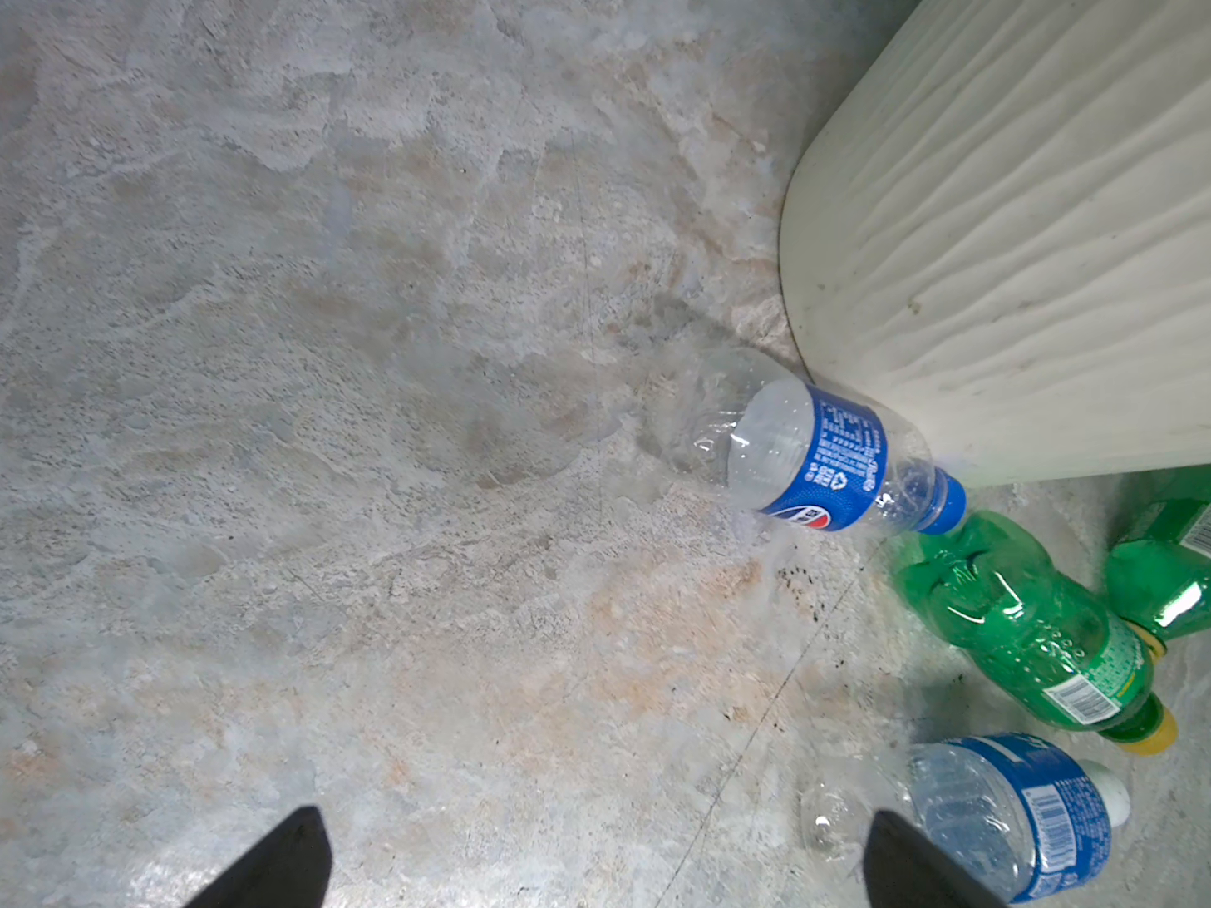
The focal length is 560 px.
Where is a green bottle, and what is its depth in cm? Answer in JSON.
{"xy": [981, 584], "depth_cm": 25.8}
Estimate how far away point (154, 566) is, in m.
0.200
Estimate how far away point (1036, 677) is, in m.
0.266
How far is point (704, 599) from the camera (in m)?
0.266
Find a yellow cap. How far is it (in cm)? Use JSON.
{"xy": [1164, 736], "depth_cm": 28.6}
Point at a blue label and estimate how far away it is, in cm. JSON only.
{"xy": [831, 493], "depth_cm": 23.6}
